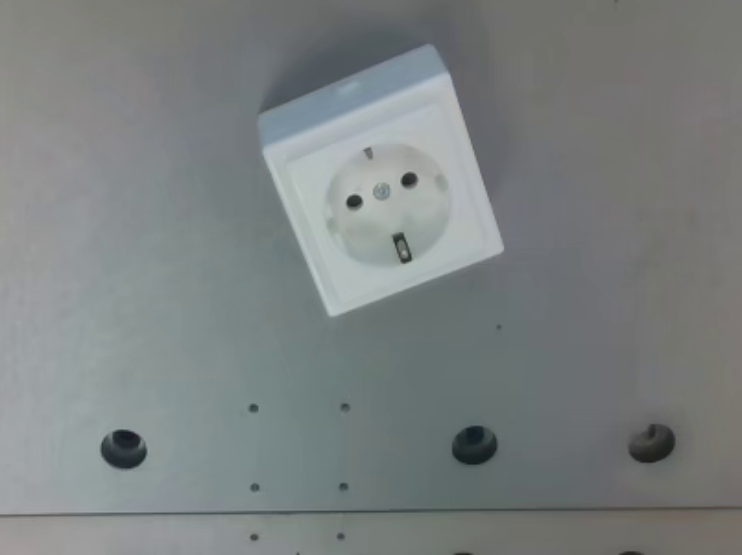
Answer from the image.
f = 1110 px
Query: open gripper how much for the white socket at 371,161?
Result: 6.0 cm
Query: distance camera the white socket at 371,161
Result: 35.6 cm
